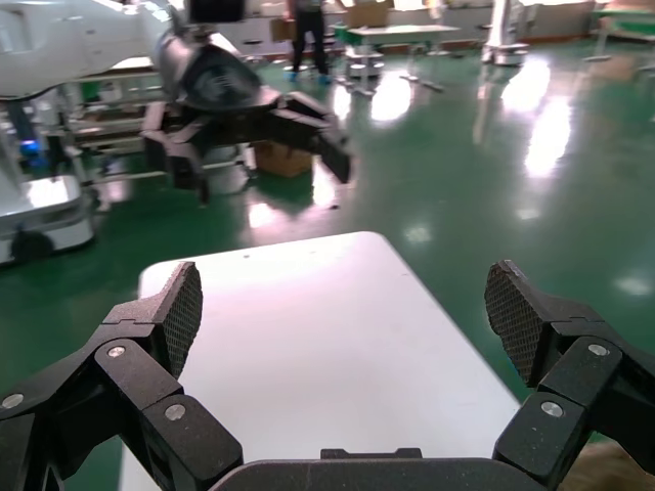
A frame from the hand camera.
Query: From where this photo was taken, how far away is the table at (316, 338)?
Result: 2.7 feet.
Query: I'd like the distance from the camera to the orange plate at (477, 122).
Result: No orange plate visible.
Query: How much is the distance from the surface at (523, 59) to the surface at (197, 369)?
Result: 24.9 feet.
